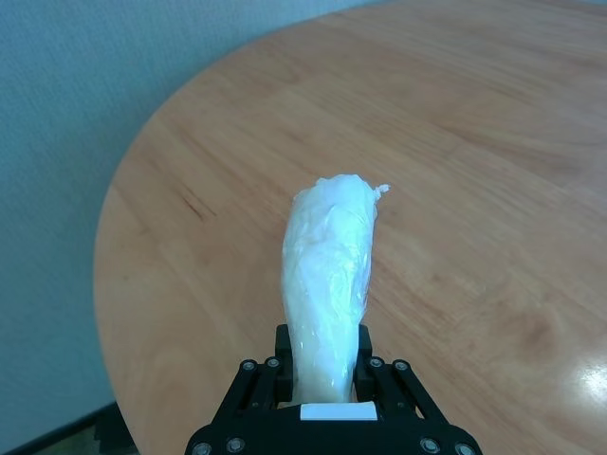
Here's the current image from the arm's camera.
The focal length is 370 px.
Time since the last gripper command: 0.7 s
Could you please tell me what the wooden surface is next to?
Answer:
The wooden surface is next to a blue-teal wall.
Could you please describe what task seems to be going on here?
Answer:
A gripper seems to be holding a white, plastic-looking item, perhaps to pick it up or move it.
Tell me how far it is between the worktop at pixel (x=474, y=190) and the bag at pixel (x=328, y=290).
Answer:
151 mm
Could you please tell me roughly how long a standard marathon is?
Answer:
A standard marathon is about 42.2 kilometres long.
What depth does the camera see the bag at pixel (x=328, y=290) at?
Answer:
160 mm
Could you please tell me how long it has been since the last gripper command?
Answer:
It has been 0.7 seconds since the last gripper command.
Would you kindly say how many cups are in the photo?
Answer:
There are no cups in the photo.
